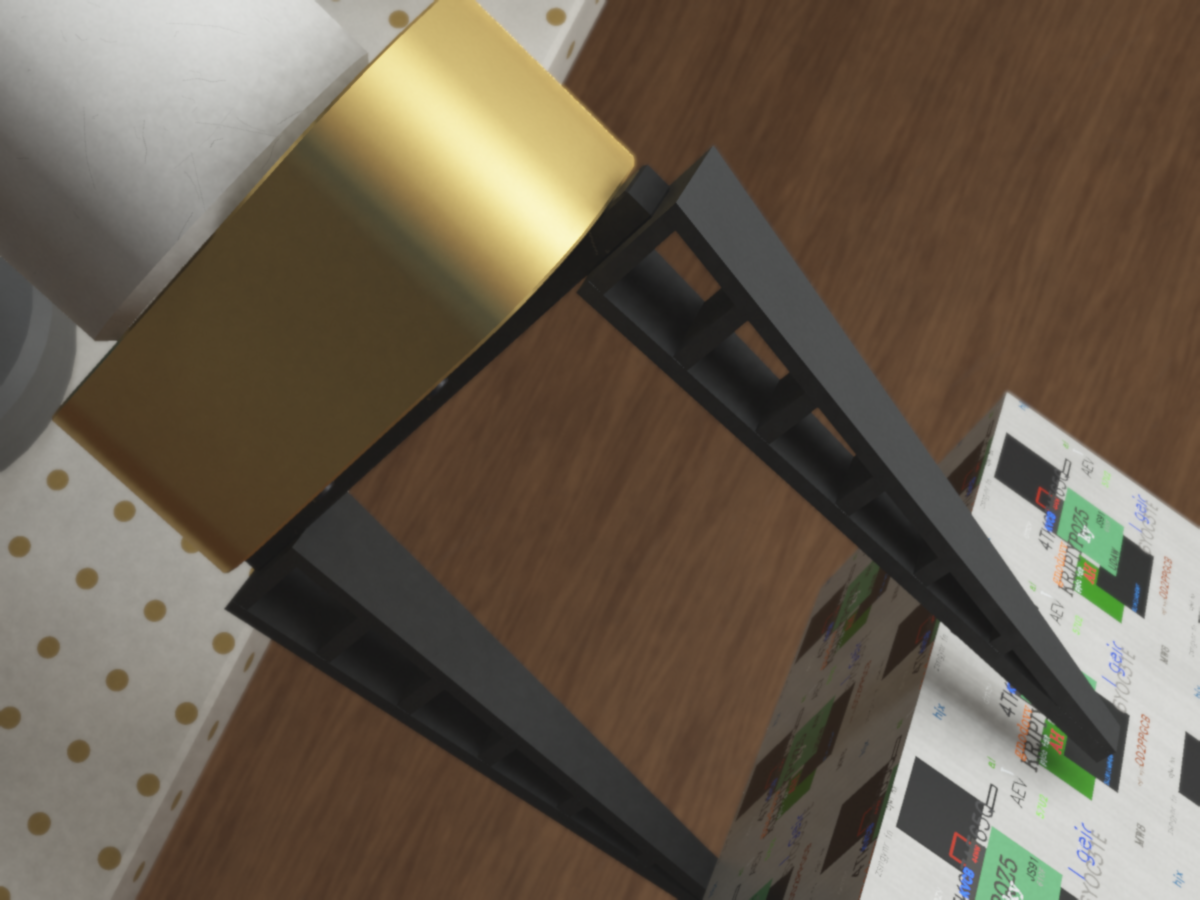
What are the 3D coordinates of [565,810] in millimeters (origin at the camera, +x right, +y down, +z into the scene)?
(-7, 71, 386)

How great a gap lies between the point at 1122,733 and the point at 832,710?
5.6 cm

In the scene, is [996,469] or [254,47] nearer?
[254,47]

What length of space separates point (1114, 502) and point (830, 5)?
4.095ft

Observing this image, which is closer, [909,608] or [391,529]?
[909,608]

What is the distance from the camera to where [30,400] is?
20.06 inches

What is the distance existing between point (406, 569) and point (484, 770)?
0.043 metres

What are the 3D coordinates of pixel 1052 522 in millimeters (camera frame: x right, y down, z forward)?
(92, 15, 400)

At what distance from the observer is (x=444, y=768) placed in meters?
1.419

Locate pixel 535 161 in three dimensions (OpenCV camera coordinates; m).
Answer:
(-0.010, -0.045, 0.306)

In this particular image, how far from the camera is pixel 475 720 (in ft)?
1.280

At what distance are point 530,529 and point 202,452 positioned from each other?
44.81 inches

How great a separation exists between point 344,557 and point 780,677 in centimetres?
109.6

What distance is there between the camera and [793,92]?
1581mm

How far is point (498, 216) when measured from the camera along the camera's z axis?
30.0cm

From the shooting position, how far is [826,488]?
1.069 ft

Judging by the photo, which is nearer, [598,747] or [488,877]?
[598,747]

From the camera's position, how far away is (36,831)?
19.75 inches

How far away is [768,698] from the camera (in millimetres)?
1438

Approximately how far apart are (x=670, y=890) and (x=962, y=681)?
80 millimetres

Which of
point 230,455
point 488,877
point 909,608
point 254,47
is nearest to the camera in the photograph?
point 254,47

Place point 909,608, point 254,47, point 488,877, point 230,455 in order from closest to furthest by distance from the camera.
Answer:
point 254,47 → point 230,455 → point 909,608 → point 488,877

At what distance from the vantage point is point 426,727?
0.383 m
